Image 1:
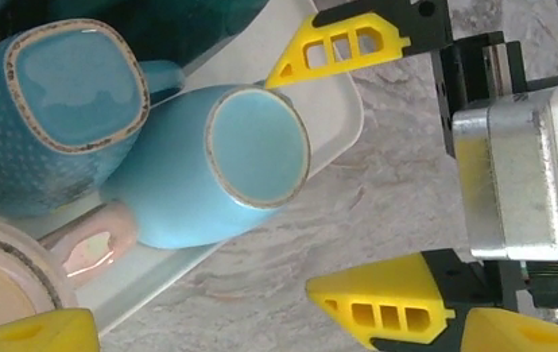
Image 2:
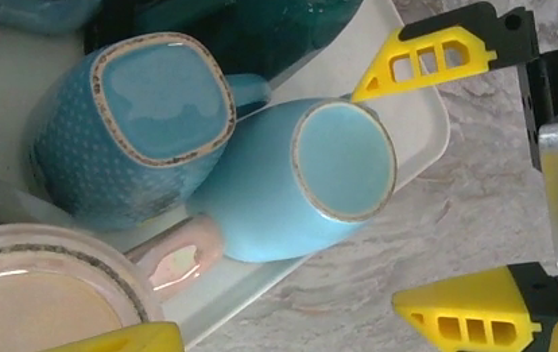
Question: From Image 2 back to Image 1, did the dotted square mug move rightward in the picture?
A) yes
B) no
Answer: B) no

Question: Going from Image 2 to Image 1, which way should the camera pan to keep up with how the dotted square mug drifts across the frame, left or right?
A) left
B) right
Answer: A) left

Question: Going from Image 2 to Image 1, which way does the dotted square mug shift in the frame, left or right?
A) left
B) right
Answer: A) left

